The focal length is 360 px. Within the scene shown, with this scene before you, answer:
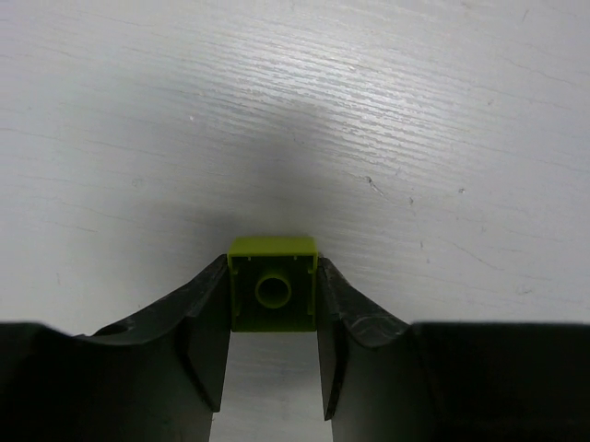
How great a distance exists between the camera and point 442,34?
5.09 inches

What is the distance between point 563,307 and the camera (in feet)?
0.506

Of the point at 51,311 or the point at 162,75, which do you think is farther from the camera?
the point at 51,311

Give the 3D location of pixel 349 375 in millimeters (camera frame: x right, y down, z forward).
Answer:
(12, 29, 68)

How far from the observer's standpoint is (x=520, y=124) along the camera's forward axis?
0.136m

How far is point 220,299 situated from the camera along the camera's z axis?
115 millimetres

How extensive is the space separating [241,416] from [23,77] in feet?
0.557

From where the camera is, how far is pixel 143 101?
0.137 meters

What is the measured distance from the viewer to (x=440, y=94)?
13.4cm

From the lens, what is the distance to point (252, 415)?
0.558 ft

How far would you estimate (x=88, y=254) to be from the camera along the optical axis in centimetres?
15.2

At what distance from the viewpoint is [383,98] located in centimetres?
13.5

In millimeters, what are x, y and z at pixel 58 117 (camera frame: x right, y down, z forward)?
(-89, -41, 138)

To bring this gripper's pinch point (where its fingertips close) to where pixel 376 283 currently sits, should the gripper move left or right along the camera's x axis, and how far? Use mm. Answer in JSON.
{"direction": "right", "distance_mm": 43}

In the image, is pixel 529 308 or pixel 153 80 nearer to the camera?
pixel 153 80

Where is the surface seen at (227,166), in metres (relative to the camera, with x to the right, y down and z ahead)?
(-0.024, -0.023, 0.142)

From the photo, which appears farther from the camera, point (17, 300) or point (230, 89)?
point (17, 300)

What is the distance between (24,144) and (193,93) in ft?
0.232

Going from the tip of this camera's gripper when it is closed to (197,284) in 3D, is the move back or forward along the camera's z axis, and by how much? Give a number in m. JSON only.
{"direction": "back", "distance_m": 0.040}

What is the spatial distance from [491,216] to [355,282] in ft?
0.200

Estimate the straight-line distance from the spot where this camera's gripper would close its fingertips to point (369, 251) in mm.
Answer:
39

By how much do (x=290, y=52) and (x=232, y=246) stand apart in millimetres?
75

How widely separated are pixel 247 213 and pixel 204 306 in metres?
0.060

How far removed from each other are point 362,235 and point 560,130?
0.279ft

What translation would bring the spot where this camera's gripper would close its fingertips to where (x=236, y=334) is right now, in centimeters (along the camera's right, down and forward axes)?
(-1.8, 3.2, 1.1)
